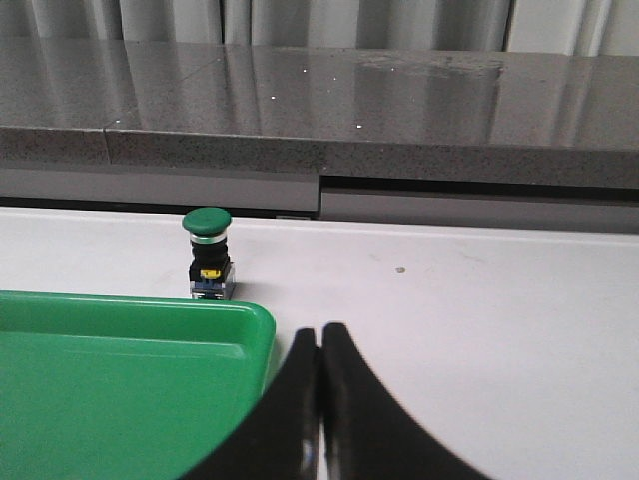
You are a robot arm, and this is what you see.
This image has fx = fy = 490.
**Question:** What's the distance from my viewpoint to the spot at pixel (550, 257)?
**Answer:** 0.495 m

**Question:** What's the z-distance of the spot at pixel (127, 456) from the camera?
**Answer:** 0.288 m

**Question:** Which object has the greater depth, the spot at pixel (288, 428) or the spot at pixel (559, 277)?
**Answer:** the spot at pixel (559, 277)

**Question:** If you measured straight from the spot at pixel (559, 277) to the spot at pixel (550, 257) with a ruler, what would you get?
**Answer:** 0.035 m

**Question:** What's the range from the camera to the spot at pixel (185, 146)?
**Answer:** 0.515 m

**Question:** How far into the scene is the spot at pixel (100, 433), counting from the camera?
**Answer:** 0.301 m

